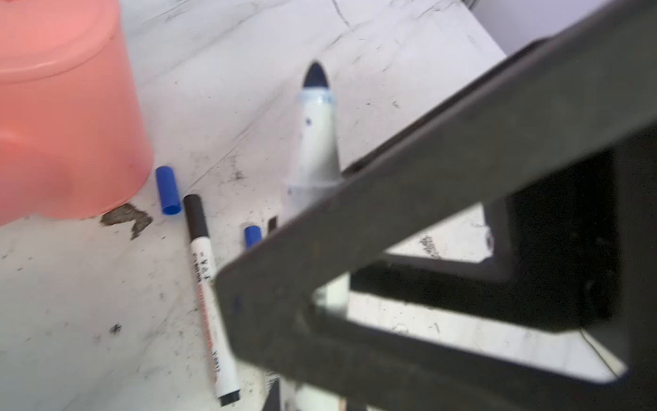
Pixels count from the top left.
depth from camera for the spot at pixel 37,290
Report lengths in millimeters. 188
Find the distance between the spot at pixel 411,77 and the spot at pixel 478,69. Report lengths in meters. 0.136
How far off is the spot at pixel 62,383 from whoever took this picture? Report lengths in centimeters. 17.2
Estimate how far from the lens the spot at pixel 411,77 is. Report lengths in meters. 0.423
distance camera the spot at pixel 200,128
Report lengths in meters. 0.283
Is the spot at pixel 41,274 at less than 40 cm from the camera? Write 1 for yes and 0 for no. 1
